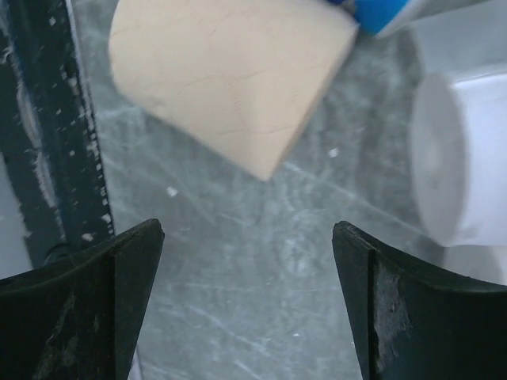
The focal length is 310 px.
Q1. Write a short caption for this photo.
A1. Gripper above a tan object

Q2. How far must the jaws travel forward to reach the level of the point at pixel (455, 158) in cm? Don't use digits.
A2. Three centimetres.

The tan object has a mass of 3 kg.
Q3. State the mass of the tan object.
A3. 3 kg

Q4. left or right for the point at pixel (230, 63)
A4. Left.

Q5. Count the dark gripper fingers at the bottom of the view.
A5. Two

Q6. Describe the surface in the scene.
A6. It is a grey surface scattered with small pale specks.

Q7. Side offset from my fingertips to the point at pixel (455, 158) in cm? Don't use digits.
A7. Right by eleven centimetres.

